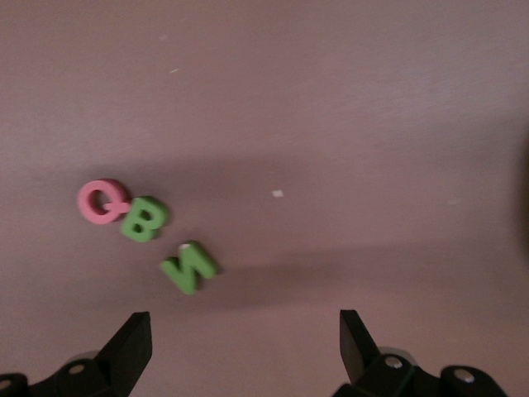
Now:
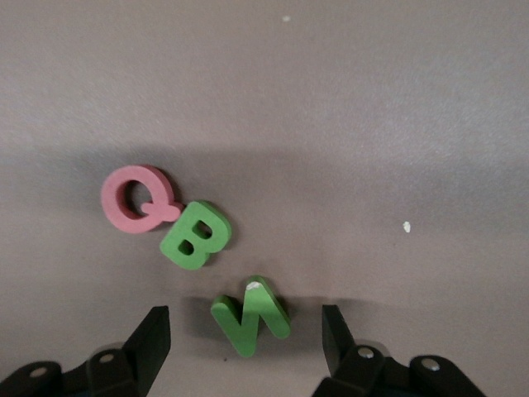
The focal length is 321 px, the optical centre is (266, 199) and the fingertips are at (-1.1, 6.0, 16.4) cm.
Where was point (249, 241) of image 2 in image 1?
[181, 218]
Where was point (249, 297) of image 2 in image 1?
[182, 254]
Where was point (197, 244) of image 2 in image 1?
[143, 225]
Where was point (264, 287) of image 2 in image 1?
[194, 246]
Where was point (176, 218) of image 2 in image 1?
[128, 210]
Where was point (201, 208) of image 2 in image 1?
[142, 201]
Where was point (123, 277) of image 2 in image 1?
[100, 254]
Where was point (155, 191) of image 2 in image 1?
[112, 194]
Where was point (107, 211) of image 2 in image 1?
[82, 212]
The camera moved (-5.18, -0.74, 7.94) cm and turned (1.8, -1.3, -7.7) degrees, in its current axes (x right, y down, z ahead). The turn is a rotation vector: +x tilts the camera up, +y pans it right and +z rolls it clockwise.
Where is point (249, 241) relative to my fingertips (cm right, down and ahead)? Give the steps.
Same point in image 1: (181, 218)
Lens distortion: small
Corrected for the turn = (181, 218) rotated by (-1.8, 1.3, 7.7) degrees = (186, 217)
Disparity in x = 186 − 249 = -63 px
Pixels from centre = 186 − 266 = -80 px
Depth = (focal length × move right − pixels from centre × move ahead) ÷ disparity = (321 × (-5.18) − (-80) × 7.94) ÷ (-63) = (-1662.78 − (-635.2)) ÷ (-63) = -1027.58 ÷ (-63) = 16.3 cm
Right of the camera = (x − centre x) × depth ÷ focal length = (249 − 266) × 16.3 ÷ 321 = -0.9 cm
Down from the camera = (y − centre y) × depth ÷ focal length = (241 − 199) × 16.3 ÷ 321 = 2.1 cm
Offset = (right, down, depth) − fingertips = (-0.9, 2.1, 16.3) − (-1.1, 6.0, 16.4) = (0.2, -3.9, -0.1) cm
Is that point where the fingertips would close? no
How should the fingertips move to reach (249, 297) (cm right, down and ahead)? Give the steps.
Same point in image 1: (182, 254)
Lens distortion: small
Corrected for the turn = (182, 254) rotated by (-1.8, 1.3, 7.7) degrees = (182, 253)
Disparity in x = 182 − 249 = -67 px
Pixels from centre = 182 − 266 = -84 px
Depth = (focal length × move right − pixels from centre × move ahead) ÷ disparity = (321 × (-5.18) − (-84) × 7.94) ÷ (-67) = (-1662.78 − (-666.96)) ÷ (-67) = -995.82 ÷ (-67) = 14.9 cm
Right of the camera = (x − centre x) × depth ÷ focal length = (249 − 266) × 14.9 ÷ 321 = -0.8 cm
Down from the camera = (y − centre y) × depth ÷ focal length = (297 − 199) × 14.9 ÷ 321 = 4.5 cm
Offset = (right, down, depth) − fingertips = (-0.8, 4.5, 14.9) − (-1.1, 6.0, 16.4) = (0.3, -1.5, -1.5) cm
Is that point where the fingertips would close? maybe
